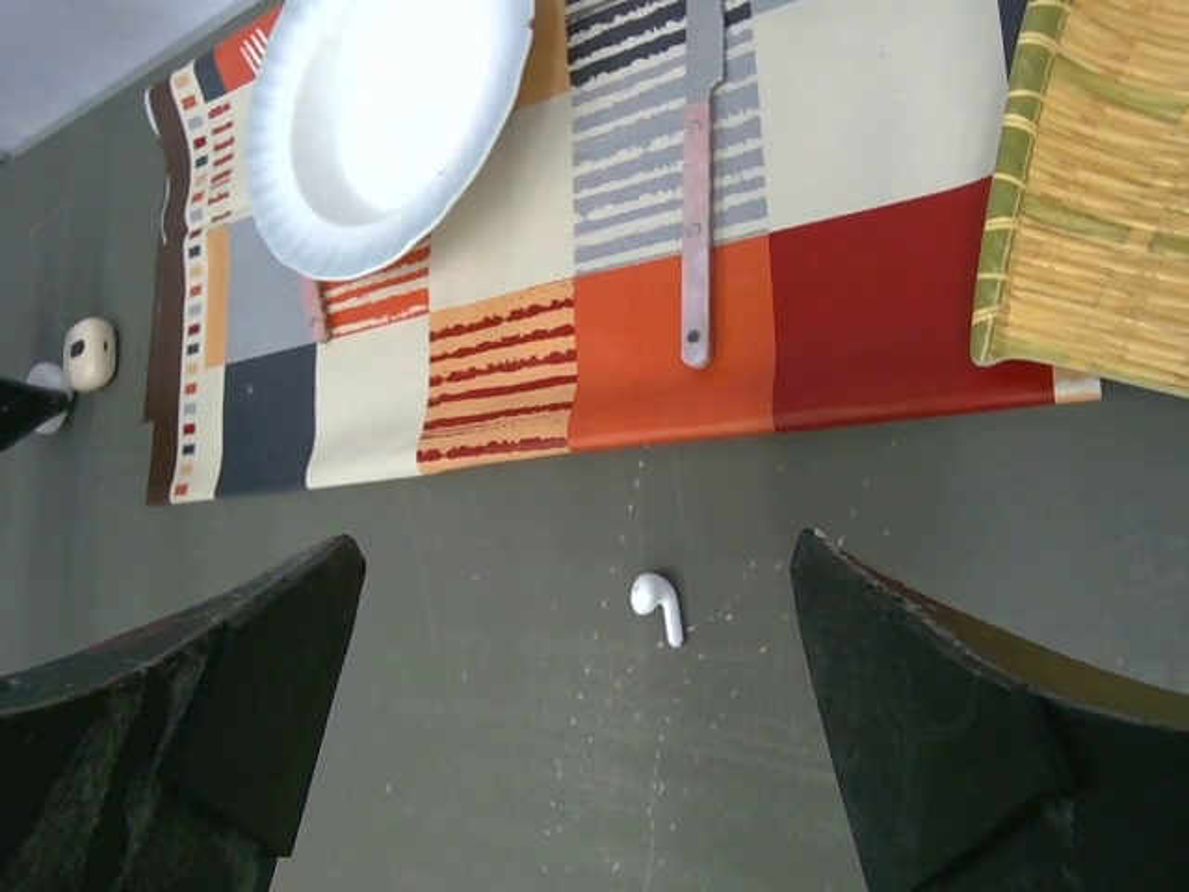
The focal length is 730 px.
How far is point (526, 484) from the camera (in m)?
0.346
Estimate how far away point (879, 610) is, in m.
0.106
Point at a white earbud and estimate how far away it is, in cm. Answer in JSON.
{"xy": [654, 593], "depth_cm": 29.7}
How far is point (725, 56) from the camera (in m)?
0.312
